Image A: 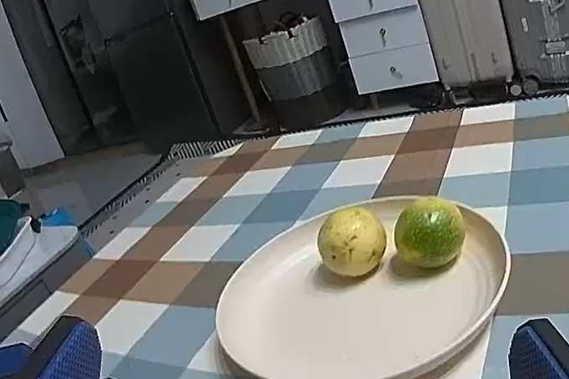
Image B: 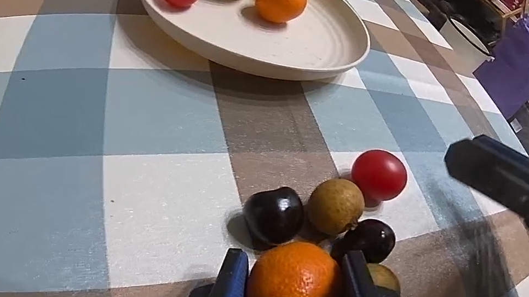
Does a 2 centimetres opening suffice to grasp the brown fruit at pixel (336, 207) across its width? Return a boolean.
false

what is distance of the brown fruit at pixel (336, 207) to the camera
~18.0 centimetres

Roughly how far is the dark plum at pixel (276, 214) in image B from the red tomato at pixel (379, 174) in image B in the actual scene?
~7.9 centimetres

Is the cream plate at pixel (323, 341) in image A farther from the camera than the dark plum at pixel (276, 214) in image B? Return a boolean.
true

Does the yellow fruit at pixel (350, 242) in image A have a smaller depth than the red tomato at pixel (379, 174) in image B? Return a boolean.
false

